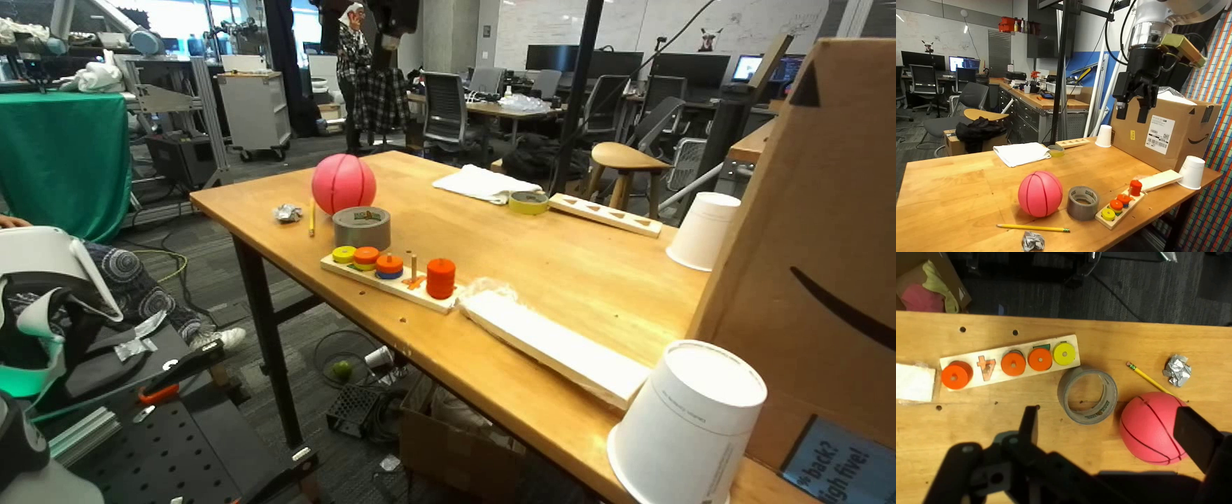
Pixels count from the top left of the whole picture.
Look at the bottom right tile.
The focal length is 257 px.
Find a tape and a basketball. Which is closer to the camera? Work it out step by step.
Tape: pixel (1110, 403), depth ≈ 41.9 cm
Basketball: pixel (1150, 427), depth ≈ 37.4 cm
Depths: 37.4 < 41.9
Closer to the camera: basketball
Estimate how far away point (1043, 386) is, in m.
0.437
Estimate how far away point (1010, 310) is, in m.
1.260
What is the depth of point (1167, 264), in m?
1.376
